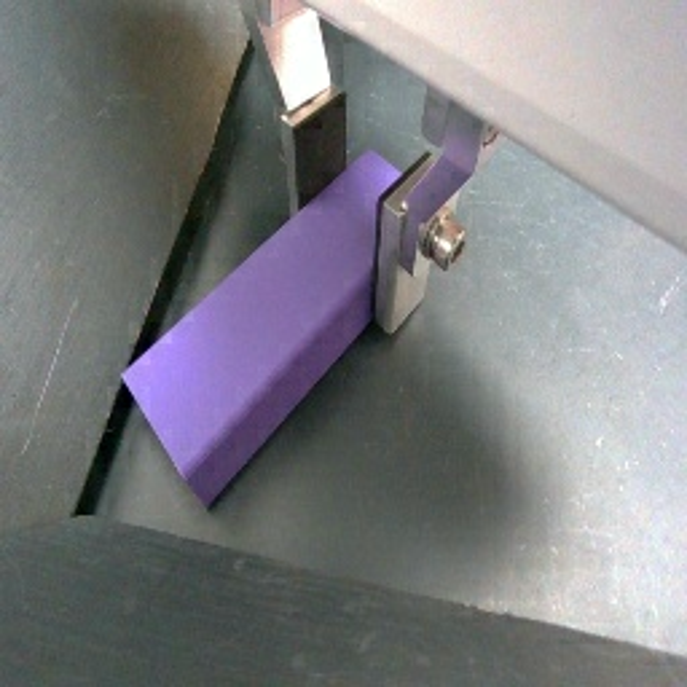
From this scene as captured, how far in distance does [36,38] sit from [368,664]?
6.32 inches

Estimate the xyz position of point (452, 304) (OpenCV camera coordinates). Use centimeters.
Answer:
(4.1, -1.0, 14.8)

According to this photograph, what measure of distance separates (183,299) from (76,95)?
0.192ft

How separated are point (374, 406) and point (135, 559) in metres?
0.07

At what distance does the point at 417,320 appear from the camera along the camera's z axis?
5.70 inches

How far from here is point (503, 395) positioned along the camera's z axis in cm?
13.3

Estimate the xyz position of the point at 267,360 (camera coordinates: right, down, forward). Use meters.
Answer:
(-0.021, 0.004, 0.127)

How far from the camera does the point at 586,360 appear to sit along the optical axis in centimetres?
13.8

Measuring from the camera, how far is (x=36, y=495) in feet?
0.34

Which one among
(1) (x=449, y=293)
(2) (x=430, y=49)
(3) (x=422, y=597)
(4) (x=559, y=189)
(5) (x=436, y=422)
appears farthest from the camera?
(4) (x=559, y=189)

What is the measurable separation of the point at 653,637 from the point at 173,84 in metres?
0.20

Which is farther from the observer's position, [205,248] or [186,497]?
[205,248]

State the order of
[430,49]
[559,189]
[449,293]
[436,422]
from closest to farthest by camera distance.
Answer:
[430,49] < [436,422] < [449,293] < [559,189]

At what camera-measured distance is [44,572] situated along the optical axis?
8.8 centimetres

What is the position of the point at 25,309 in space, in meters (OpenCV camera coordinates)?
(-0.083, -0.007, 0.111)

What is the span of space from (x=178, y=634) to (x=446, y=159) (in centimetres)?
10.1

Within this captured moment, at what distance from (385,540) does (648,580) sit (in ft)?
0.23

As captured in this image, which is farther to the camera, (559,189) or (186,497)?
(559,189)

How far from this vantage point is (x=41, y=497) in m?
0.10

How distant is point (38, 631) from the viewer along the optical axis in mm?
75

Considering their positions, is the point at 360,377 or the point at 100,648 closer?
the point at 100,648

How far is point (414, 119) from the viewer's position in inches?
7.47

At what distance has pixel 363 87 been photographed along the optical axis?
0.20 metres
